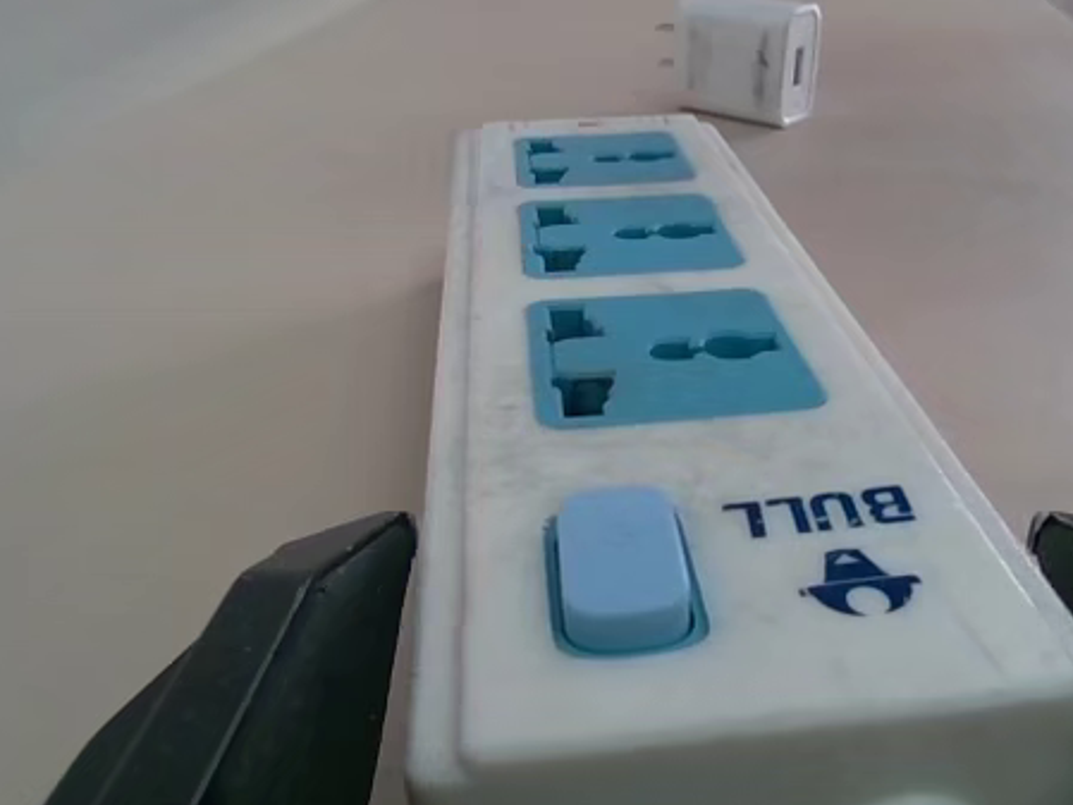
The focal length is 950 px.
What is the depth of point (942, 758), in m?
0.074
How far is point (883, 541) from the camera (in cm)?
8.6
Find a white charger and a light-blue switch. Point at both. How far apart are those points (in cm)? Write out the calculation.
White charger: at (744, 60), depth ~ 30.5 cm
Light-blue switch: at (622, 567), depth ~ 7.9 cm
Difference in the image plane ~ 14.8 cm
Depth difference = 30.5 - 7.9 = 22.6 cm
Straight-line distance = sqrt(difference in the image plane**2 + depth difference**2) = sqrt(14.8**2 + 22.6**2) = 27.0 cm
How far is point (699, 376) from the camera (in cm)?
11.3
